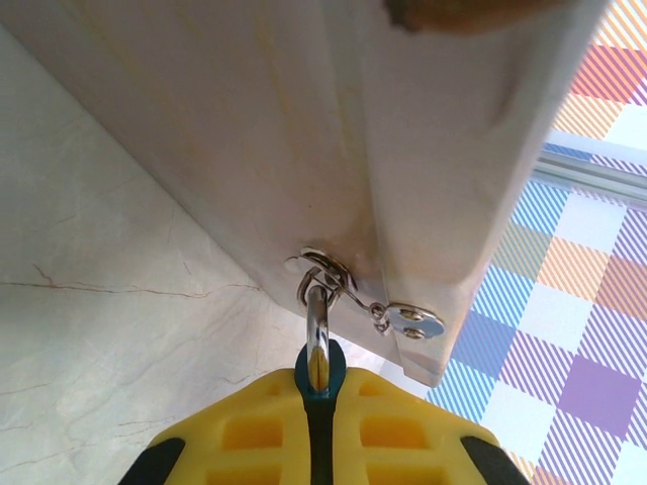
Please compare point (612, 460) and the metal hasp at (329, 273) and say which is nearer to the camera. the metal hasp at (329, 273)
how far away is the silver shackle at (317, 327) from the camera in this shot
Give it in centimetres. 8.5 centimetres
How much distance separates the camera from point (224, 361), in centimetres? 17.9 centimetres
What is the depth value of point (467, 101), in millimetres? 39 millimetres
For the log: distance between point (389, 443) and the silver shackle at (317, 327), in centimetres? 2.6 centimetres
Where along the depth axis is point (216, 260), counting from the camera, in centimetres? 14.6 centimetres
